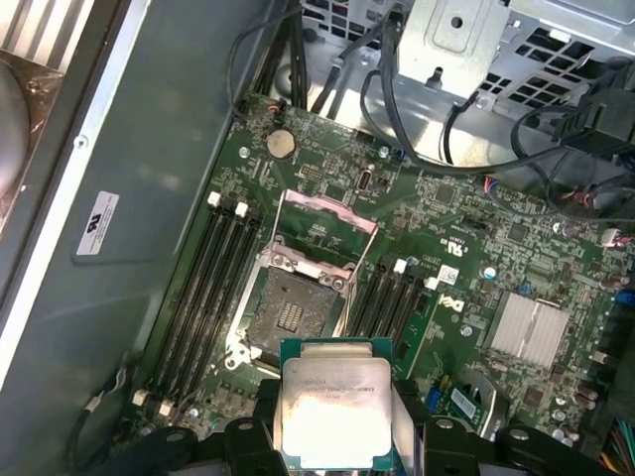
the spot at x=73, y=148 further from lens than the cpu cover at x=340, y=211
Nope
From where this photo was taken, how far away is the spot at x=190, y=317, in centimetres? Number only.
28.2
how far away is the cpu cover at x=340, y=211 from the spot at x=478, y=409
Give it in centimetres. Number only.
15.1
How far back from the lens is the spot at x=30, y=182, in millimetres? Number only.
137
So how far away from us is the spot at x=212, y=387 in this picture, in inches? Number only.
11.2
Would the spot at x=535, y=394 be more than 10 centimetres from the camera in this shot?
Yep
